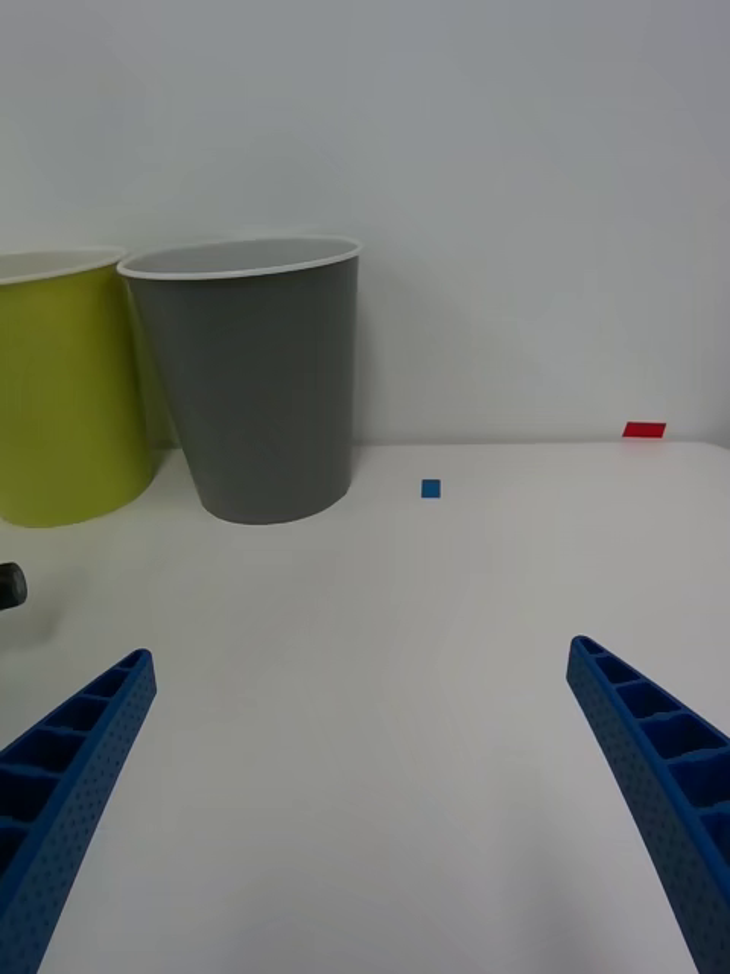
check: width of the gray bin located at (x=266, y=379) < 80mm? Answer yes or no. No
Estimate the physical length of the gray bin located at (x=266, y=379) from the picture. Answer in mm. 286mm
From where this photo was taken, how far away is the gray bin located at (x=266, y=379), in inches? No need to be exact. 19in
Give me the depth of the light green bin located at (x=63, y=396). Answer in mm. 548mm
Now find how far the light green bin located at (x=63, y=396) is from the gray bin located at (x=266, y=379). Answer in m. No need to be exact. 0.21m
